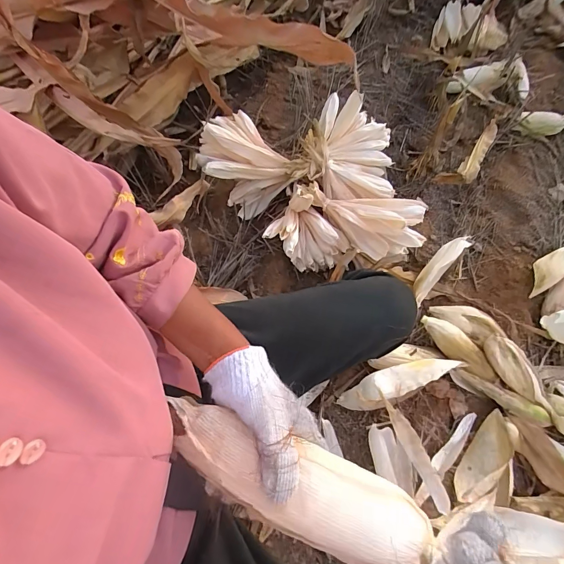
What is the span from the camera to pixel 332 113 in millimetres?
892

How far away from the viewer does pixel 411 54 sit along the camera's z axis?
4.094 ft

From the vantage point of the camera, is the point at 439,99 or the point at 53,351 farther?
the point at 439,99

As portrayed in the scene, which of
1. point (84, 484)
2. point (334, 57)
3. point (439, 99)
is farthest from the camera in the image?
point (439, 99)

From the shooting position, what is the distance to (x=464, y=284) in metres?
0.932

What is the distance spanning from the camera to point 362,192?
2.791 ft

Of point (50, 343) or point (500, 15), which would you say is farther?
point (500, 15)

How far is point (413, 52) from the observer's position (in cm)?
126.0

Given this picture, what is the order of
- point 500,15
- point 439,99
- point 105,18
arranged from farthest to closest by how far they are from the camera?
point 500,15, point 439,99, point 105,18

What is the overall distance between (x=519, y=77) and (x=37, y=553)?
1.606 m

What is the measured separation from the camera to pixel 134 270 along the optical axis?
0.324 metres

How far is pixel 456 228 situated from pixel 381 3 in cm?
108.2

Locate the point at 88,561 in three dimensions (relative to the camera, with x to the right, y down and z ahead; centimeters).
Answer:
(-11.4, 16.5, 21.1)

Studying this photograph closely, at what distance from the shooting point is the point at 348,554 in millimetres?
240

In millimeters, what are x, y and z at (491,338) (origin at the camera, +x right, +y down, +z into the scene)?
(455, 122, 740)

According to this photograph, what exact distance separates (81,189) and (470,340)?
78.2cm

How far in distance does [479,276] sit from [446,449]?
0.465m

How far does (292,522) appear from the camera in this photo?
25.1 centimetres

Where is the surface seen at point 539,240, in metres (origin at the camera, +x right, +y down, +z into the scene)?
(0.707, -0.115, 0.926)

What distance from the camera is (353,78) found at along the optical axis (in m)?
1.239

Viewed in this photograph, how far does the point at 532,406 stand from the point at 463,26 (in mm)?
1495

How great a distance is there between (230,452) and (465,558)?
0.167 m

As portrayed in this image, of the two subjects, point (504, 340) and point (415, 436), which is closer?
point (415, 436)
